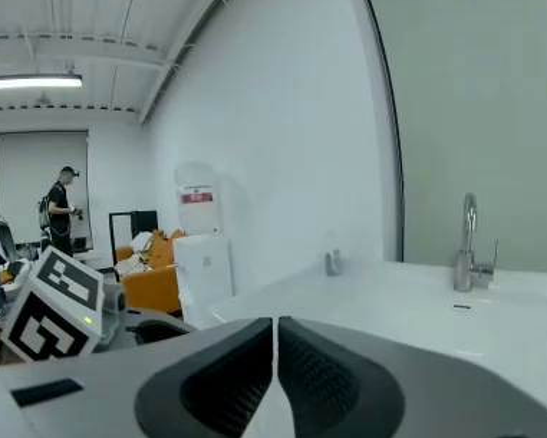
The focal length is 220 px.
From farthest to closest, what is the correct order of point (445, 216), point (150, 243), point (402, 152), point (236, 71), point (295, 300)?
point (150, 243), point (236, 71), point (402, 152), point (445, 216), point (295, 300)

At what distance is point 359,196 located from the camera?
72.9 cm

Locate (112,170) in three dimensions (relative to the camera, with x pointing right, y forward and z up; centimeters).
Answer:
(-294.3, 339.6, 88.3)

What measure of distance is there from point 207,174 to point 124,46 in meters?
2.088

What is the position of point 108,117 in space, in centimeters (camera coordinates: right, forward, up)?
(-307.9, 324.8, 189.0)

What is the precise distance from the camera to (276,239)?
1.092 metres

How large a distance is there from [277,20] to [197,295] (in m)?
1.649

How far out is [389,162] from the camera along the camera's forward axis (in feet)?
2.358

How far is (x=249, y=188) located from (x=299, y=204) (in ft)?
1.303

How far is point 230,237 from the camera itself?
4.747ft

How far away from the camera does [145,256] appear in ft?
8.634

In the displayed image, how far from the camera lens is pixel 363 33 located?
0.644 meters

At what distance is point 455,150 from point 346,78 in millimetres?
464

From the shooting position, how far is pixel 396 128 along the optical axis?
736 millimetres

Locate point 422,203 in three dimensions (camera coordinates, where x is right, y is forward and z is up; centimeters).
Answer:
(54.1, 69.8, 5.5)

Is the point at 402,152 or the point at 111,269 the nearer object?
the point at 402,152

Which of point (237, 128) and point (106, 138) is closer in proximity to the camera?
point (237, 128)

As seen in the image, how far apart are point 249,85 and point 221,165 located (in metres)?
0.560

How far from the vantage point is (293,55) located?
0.877m

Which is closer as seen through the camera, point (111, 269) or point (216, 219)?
point (216, 219)

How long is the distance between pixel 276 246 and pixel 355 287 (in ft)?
1.747

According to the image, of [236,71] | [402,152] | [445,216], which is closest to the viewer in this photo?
[445,216]

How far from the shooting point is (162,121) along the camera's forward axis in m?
2.721
